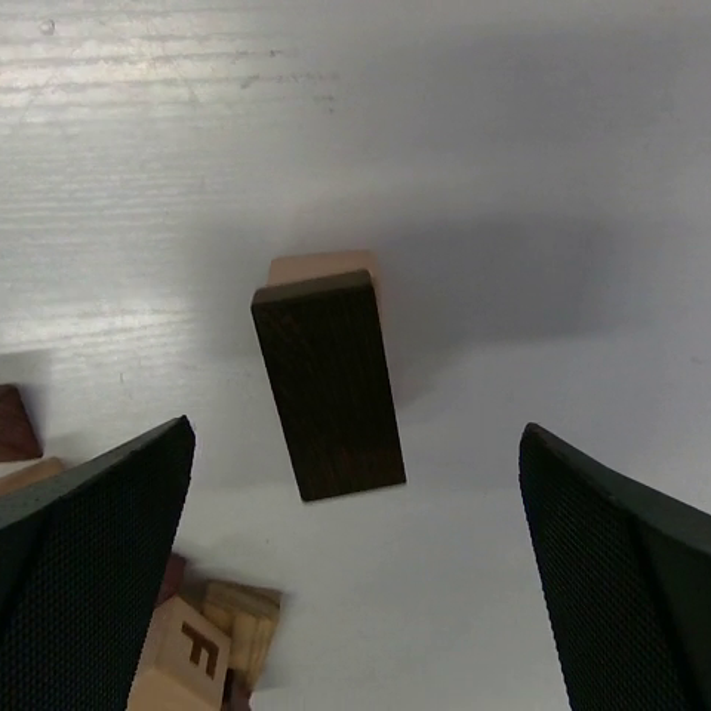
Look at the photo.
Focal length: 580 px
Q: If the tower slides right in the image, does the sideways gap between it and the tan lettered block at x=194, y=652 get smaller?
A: No.
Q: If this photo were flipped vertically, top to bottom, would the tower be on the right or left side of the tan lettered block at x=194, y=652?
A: Right.
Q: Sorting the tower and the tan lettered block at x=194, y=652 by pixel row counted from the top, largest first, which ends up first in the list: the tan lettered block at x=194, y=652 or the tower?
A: The tan lettered block.
